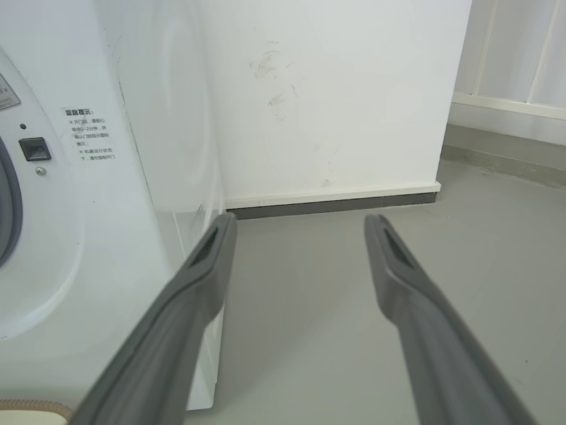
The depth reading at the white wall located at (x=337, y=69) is 84.4 cm.
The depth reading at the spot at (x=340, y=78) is 85.7 cm.
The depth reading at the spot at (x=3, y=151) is 31.3 cm.
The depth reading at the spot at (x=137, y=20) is 32.6 cm.
